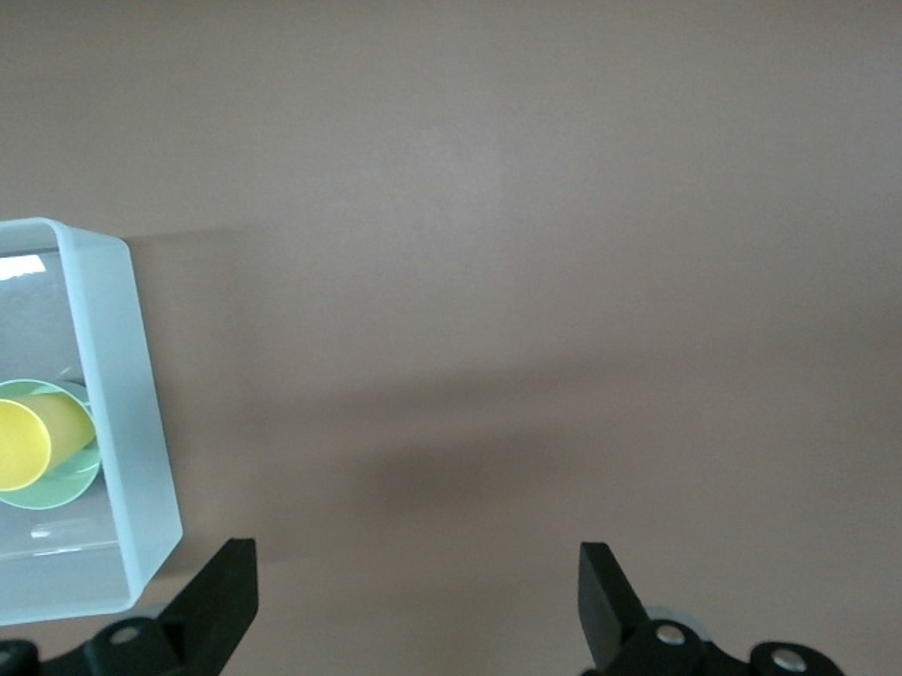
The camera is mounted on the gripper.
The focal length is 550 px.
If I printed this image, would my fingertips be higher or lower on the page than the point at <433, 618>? Higher.
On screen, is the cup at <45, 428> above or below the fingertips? Above.
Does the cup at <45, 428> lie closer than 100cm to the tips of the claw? Yes.
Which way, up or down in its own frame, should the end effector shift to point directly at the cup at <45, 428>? Down.
